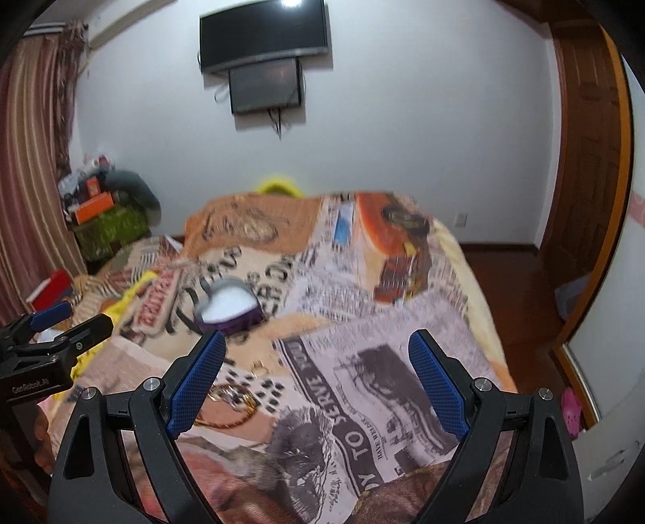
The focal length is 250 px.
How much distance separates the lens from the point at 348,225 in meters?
0.74

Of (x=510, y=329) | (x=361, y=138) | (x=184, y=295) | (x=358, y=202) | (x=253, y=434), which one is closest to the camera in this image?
(x=253, y=434)

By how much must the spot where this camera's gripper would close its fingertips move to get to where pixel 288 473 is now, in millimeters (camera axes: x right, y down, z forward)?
(-20, 113, 4)

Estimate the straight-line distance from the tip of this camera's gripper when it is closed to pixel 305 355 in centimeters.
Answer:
16.8

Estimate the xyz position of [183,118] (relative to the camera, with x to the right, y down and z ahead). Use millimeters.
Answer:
(-833, -940, 1219)

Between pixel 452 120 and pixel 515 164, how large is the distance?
0.61 meters

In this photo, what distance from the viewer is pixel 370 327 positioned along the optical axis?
347 millimetres

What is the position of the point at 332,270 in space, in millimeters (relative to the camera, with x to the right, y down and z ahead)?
(37, 8, 505)

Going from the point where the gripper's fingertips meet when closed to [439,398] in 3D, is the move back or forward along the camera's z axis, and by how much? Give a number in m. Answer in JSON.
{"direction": "back", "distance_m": 0.049}

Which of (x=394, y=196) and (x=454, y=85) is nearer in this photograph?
(x=394, y=196)

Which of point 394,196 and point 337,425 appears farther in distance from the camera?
point 394,196

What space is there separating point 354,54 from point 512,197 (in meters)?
1.45

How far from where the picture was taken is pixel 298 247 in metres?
0.60

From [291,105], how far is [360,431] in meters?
1.43

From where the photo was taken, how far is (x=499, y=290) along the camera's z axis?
4.117 feet

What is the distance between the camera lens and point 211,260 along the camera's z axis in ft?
1.76

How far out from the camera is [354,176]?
1407mm

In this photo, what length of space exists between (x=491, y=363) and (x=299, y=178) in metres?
1.37

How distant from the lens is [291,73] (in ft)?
3.38

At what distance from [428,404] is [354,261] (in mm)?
359

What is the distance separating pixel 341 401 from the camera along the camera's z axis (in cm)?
22.0

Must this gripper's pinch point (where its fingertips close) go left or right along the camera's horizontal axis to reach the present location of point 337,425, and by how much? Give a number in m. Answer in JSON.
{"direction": "right", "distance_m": 0.020}

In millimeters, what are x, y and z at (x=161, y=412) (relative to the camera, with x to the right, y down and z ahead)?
(-52, 50, 63)

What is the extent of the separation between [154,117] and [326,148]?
3.938ft

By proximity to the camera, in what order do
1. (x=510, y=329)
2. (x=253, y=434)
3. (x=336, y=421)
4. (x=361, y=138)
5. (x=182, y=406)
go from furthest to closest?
1. (x=361, y=138)
2. (x=510, y=329)
3. (x=336, y=421)
4. (x=253, y=434)
5. (x=182, y=406)

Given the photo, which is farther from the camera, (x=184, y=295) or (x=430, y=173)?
(x=430, y=173)

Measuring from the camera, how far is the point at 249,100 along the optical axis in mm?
1116
